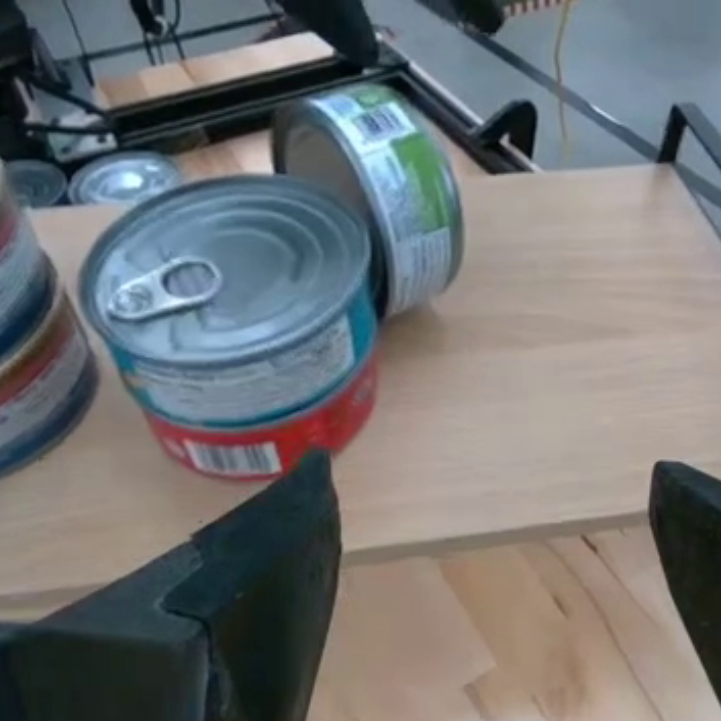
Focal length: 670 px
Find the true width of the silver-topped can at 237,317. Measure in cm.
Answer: Around 7.7 cm across.
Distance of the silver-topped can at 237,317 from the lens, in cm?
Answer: I'd say 18.5 cm.
